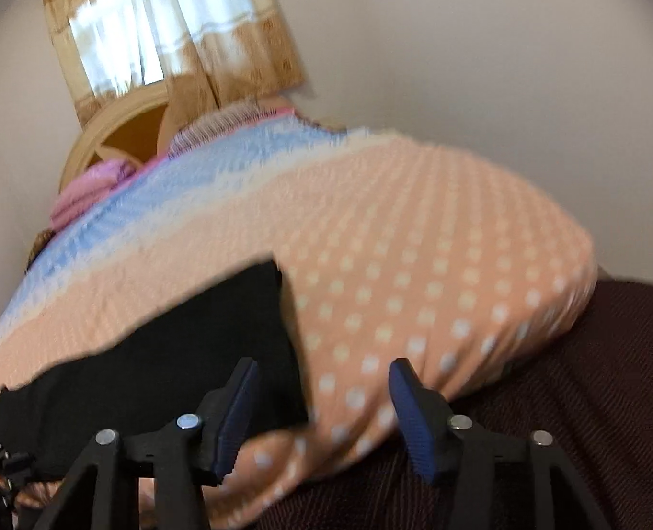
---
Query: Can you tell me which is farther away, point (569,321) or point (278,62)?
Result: point (278,62)
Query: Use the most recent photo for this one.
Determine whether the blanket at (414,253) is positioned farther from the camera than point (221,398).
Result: Yes.
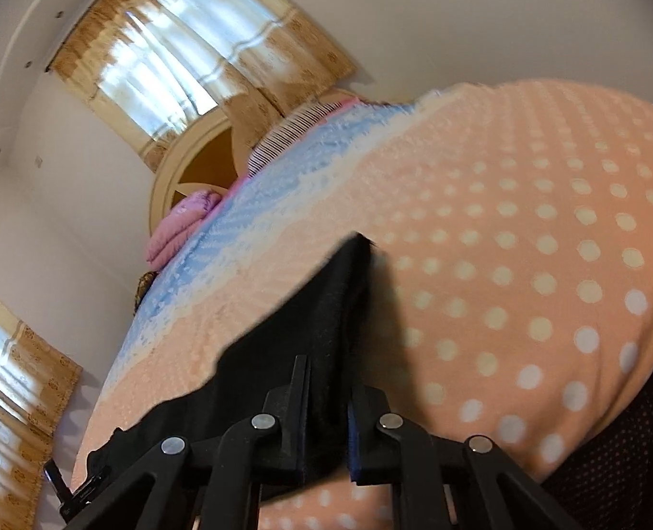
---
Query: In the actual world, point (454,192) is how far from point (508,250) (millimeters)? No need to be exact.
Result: 71
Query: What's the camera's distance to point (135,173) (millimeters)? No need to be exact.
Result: 1798
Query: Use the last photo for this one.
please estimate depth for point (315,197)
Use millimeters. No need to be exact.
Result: 488
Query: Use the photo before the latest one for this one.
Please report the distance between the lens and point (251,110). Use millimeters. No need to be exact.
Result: 1476
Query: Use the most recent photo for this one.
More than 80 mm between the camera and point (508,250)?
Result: Yes.
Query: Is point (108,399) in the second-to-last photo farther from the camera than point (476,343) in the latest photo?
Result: Yes.
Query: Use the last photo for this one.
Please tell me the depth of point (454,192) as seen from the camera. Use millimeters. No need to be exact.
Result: 172
